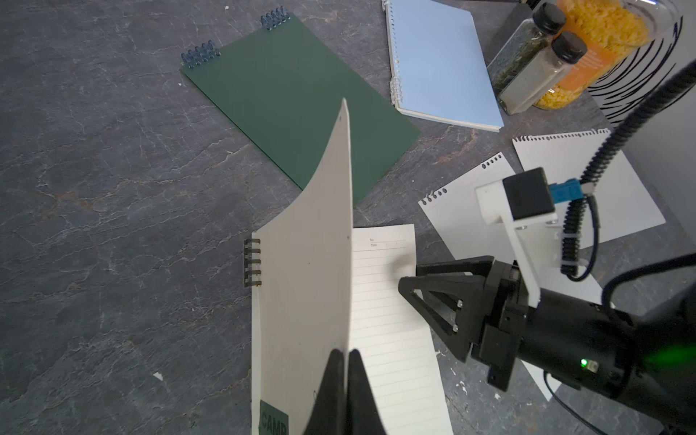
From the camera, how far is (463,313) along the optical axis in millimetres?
196

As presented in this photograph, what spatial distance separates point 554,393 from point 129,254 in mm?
463

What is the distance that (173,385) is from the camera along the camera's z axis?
20.1 cm

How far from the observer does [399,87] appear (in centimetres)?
36.5

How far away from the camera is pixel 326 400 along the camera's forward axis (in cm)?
6.8

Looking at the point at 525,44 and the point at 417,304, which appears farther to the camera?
the point at 525,44

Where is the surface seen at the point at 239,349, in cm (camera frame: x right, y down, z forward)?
(-9.6, 10.9, 22.0)

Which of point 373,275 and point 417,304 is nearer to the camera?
point 417,304

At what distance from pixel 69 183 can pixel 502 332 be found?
0.394 metres

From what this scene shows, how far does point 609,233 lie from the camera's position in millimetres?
377

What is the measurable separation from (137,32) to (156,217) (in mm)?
237

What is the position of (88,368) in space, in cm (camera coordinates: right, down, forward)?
(-20.4, 11.0, 19.3)

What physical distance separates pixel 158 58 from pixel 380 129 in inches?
11.39

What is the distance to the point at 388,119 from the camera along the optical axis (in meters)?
0.349

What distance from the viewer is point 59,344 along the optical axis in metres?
0.193

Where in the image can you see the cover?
[317, 263]

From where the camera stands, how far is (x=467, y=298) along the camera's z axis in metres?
0.193

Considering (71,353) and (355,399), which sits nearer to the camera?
(355,399)
